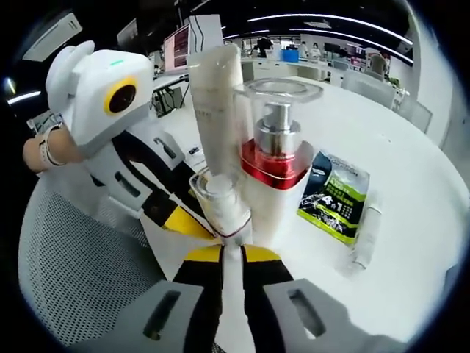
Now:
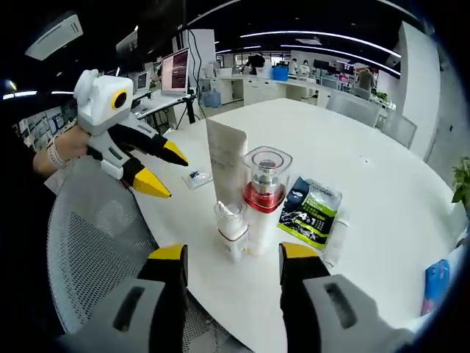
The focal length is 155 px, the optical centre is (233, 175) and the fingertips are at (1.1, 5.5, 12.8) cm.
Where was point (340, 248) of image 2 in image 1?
[374, 243]
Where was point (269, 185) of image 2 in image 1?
[285, 135]
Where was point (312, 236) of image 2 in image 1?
[338, 226]
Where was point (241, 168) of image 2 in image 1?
[236, 110]
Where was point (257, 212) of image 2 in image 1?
[266, 187]
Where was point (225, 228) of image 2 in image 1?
[214, 216]
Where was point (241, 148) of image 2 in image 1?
[232, 72]
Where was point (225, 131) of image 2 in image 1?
[208, 56]
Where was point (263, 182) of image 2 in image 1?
[275, 127]
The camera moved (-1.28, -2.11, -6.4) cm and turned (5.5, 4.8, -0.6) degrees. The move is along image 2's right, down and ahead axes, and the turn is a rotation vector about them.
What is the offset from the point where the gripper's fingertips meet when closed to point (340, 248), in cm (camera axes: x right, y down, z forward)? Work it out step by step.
Same point in image 1: (374, 243)
Lens distortion: too large to triangulate
Depth: about 17.9 cm
Right of the camera: about 16.7 cm
Down from the camera: about 11.4 cm
From the fingertips = (right, down, depth) - fingertips = (16.7, 11.4, 17.9) - (1.1, 5.5, 12.8) = (15.6, 5.9, 5.1) cm
Between the fingers? no
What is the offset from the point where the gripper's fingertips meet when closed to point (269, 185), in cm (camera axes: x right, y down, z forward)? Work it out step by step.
Same point in image 1: (285, 135)
Lens distortion: small
Without the rotation = (285, 135) rotated by (-5.5, -4.8, 0.6) degrees = (270, 152)
Disparity in y = 152 - 185 = -33 px
Pixels from centre = 152 - 175 = -23 px
Depth = (focal length * move down - pixels from centre * move ahead) / disparity = (155 * (-2.11) - (-23) * (-6.4)) / (-33) = (-327.05 - 147.2) / (-33) = -474.25 / (-33) = 14.4 cm
Right of the camera = (x - centre x) * depth / focal length = (269 - 233) * 14.4 / 155 = 3.3 cm
Down from the camera = (y - centre y) * depth / focal length = (185 - 175) * 14.4 / 155 = 0.9 cm
From the fingertips = (right, down, depth) - fingertips = (3.3, 0.9, 14.4) - (1.1, 5.5, 12.8) = (2.2, -4.6, 1.6) cm
Between the fingers? no
